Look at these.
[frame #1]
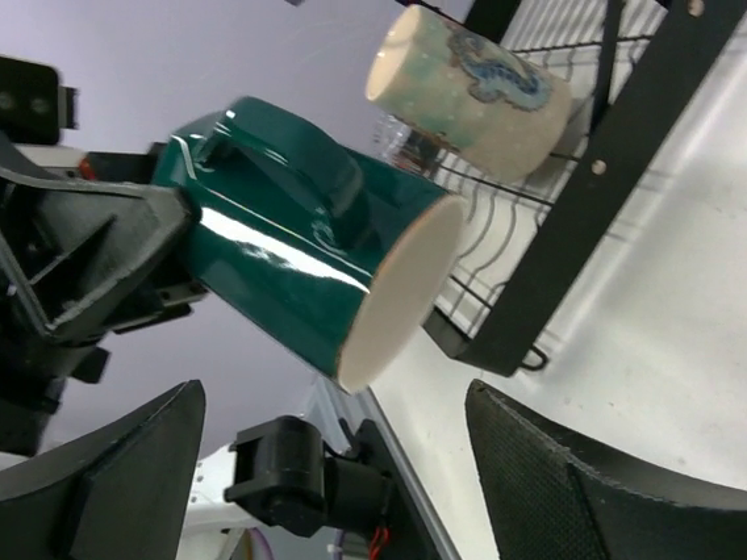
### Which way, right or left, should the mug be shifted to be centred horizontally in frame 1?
Left

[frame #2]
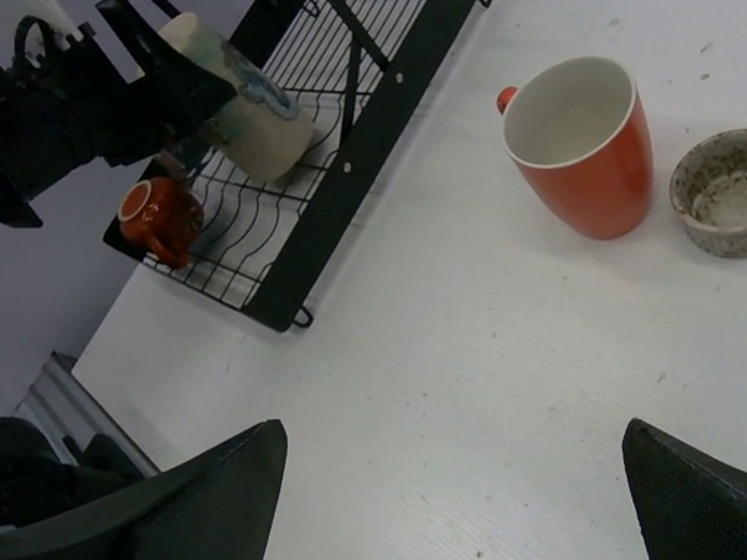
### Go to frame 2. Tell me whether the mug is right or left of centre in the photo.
Left

